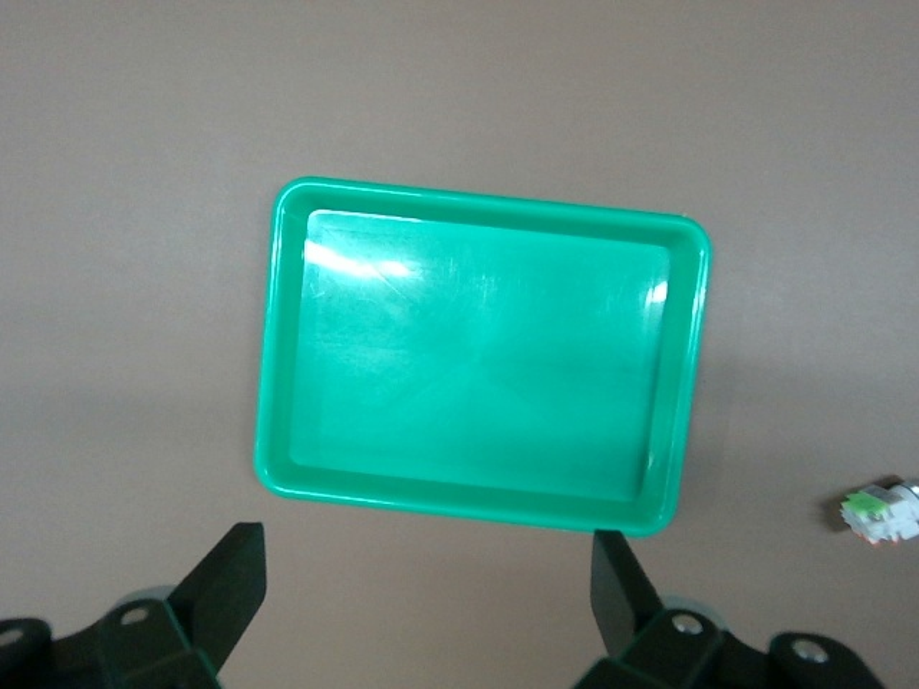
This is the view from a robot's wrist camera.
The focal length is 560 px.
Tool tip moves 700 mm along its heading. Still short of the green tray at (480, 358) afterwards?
no
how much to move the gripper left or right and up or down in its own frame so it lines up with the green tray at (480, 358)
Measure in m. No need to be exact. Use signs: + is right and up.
[0.02, 0.03]
